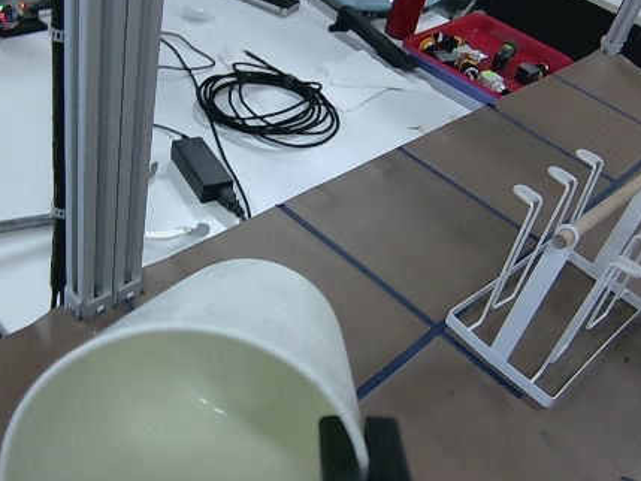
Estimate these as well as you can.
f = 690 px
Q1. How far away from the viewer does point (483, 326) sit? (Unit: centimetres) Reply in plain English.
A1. The range from the camera to point (483, 326) is 74.0 centimetres.

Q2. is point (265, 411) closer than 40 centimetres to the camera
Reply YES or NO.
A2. YES

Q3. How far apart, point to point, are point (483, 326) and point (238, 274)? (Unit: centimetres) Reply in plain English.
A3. Taking depth into account, point (483, 326) and point (238, 274) are 57.4 centimetres apart.

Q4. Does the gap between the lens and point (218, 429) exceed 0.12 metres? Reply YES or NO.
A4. YES

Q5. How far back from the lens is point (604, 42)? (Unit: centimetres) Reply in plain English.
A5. The depth of point (604, 42) is 138.8 centimetres.

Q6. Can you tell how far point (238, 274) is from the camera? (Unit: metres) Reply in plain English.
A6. Along the camera's viewing axis, point (238, 274) is 0.206 metres out.

